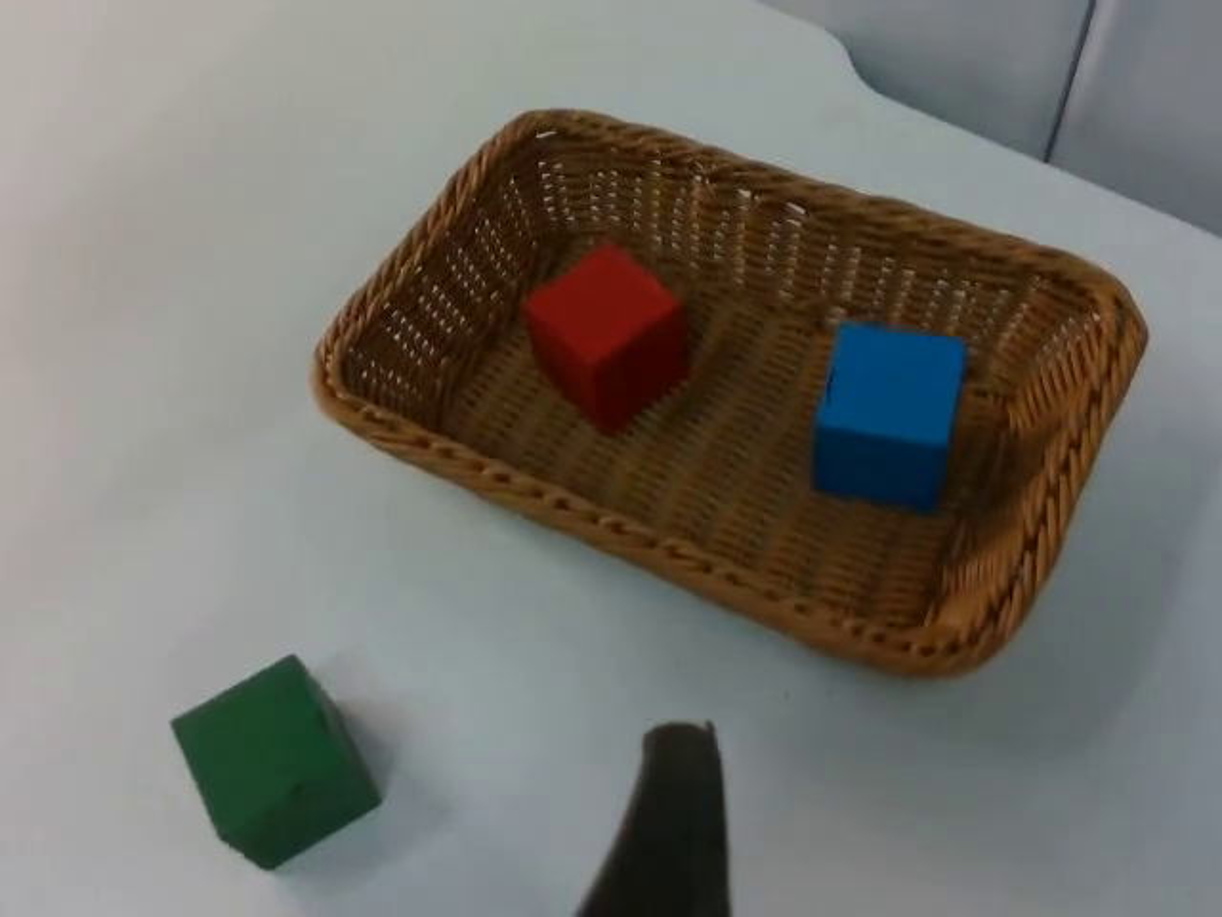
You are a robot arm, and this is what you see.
Find the depth of the basket. Roughly is fine. Spell it out. Forty-two centimetres
Need the basket's length. Roughly is fine. Spell it out. Twenty-nine centimetres
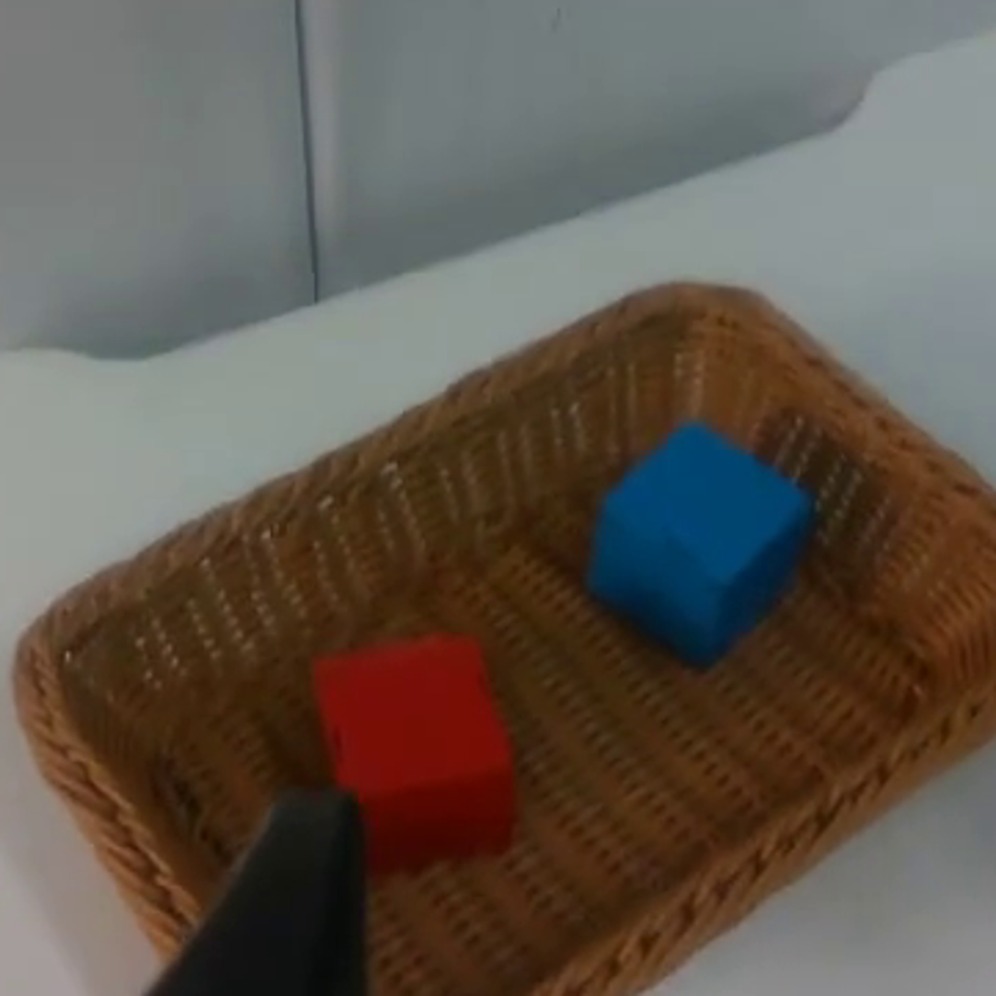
Find the depth of the basket. Roughly is fine. Spell it out. Fifty-four centimetres
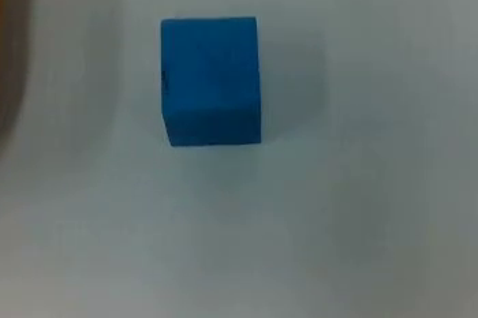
Find the depth of the blue cube. Roughly is fine. Spell it out. Forty-one centimetres
